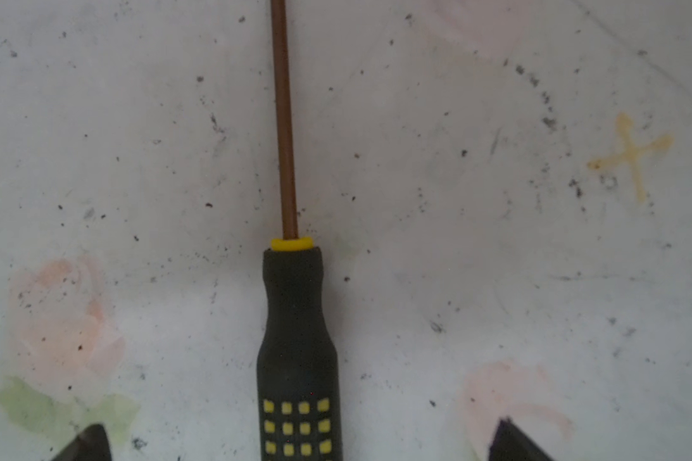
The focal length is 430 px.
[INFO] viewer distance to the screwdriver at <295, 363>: 12.4 centimetres
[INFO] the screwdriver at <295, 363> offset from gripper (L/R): left by 0.2 centimetres
